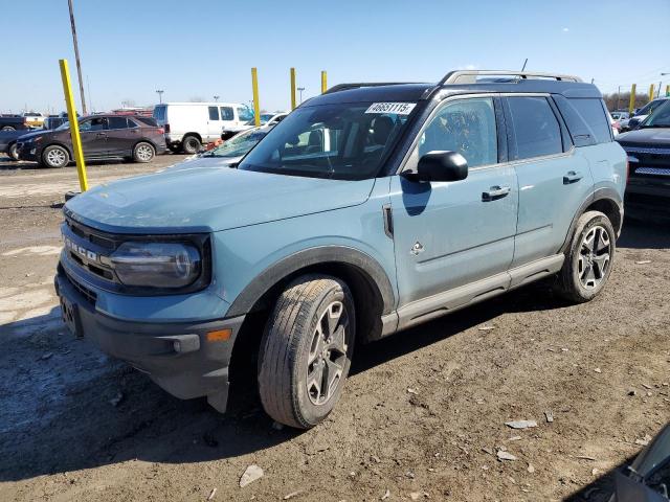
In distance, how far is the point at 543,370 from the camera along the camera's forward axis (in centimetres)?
358

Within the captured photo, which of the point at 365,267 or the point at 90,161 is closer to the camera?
the point at 365,267

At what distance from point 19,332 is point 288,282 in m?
2.69

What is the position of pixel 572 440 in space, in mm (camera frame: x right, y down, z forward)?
(1248, 1000, 2807)

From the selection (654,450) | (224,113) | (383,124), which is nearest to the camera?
(654,450)

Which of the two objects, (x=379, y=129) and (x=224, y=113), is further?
(x=224, y=113)

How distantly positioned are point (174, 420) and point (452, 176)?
213 cm

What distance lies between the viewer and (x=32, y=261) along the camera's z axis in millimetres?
6211

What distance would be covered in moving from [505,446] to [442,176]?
58.7 inches

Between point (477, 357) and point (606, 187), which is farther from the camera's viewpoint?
point (606, 187)

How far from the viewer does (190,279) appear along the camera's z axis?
246cm

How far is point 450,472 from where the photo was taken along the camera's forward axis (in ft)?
8.48

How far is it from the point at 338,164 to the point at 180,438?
6.08ft

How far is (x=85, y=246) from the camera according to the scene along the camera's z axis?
278 centimetres

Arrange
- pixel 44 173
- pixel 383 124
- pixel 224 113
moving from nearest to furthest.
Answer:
pixel 383 124, pixel 44 173, pixel 224 113

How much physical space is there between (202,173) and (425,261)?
1.62 m

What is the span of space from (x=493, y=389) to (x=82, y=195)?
2.83 metres

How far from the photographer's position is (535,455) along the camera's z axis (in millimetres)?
2697

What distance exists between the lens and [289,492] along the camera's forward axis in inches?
97.9

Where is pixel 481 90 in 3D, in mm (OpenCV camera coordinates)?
(1026, -1129, 3746)

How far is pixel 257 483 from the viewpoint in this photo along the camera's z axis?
255 centimetres

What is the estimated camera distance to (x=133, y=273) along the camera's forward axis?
2486mm

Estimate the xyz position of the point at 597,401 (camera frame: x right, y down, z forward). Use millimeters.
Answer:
(1568, 898, 3188)
